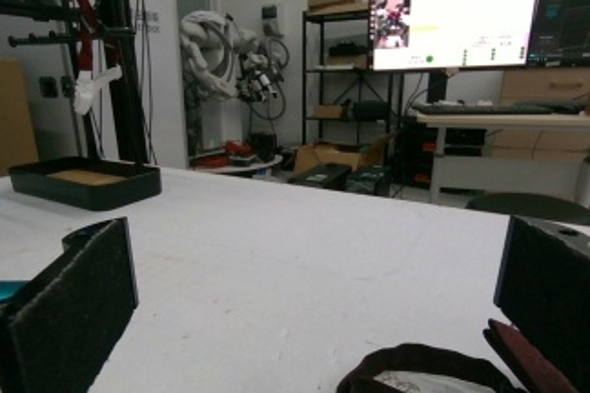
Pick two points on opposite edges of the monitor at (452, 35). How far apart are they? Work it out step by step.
Physical span ≈ 58.2 cm
Edge pixels: (370, 35), (528, 35)
Span in pixels = 528 − 370 = 158 px
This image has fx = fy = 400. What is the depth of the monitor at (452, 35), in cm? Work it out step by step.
Depth = focal length × physical span / span in pixels = 400 × 58.2 / 158 = 147.3 cm
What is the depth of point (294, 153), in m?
3.277
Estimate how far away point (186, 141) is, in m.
2.806
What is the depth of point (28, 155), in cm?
185.9
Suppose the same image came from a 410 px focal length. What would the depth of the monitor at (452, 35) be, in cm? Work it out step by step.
Depth = focal length × physical span / span in pixels = 410 × 58.2 / 158 = 151.0 cm
